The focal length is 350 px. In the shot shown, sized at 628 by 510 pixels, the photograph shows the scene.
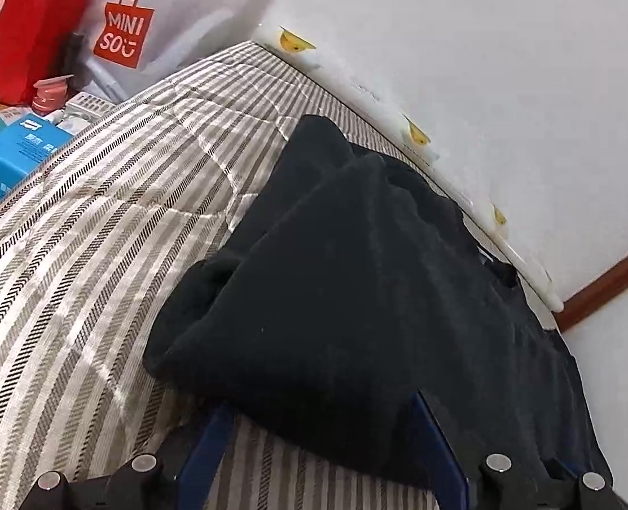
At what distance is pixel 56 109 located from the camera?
13.28 inches

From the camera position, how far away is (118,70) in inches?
14.52

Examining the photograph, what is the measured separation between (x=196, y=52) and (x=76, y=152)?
13.78 inches

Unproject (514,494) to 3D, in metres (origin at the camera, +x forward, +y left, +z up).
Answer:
(0.052, -0.044, -0.050)

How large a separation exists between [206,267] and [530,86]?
0.63 meters

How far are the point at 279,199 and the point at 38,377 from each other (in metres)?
0.14

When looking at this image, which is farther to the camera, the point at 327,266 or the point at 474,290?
the point at 474,290

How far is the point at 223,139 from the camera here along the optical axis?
0.22 m

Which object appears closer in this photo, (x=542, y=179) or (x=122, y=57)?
(x=122, y=57)

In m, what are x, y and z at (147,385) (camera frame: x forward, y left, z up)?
(0.101, 0.057, -0.042)

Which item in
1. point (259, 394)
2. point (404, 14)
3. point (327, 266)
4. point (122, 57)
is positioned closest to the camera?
point (259, 394)

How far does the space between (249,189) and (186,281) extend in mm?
97

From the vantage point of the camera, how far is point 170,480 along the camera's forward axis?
0.06 meters

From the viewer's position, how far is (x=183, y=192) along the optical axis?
0.17m

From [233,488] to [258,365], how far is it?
0.04 meters

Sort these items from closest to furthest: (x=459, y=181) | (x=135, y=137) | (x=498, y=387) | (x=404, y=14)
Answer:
1. (x=135, y=137)
2. (x=498, y=387)
3. (x=404, y=14)
4. (x=459, y=181)

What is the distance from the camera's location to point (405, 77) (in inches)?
19.64

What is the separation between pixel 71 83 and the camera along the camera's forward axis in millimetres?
360

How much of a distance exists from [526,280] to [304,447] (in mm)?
716

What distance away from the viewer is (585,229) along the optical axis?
64.3cm

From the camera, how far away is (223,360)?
0.10 meters

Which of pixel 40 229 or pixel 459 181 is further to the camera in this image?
pixel 459 181

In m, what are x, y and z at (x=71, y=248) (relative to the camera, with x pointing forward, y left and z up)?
(0.111, 0.094, 0.006)
